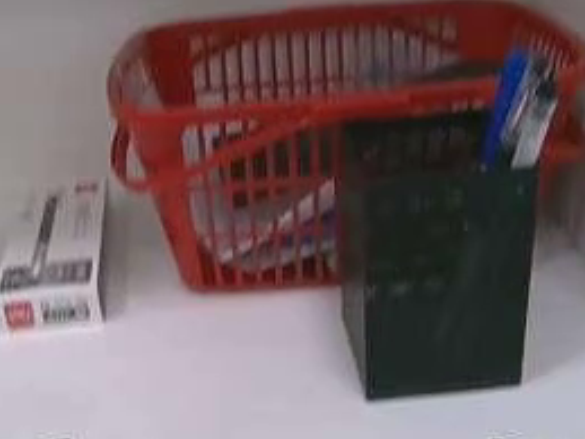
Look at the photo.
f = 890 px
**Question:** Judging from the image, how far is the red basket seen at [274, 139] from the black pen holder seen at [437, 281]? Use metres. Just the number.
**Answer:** 0.106

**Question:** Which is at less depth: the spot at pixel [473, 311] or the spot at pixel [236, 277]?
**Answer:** spot at pixel [473, 311]

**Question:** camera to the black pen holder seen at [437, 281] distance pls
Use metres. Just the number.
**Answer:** 0.377

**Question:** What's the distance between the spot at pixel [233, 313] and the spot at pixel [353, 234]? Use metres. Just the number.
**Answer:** 0.108

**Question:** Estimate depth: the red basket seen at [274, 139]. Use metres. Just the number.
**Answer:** 0.425

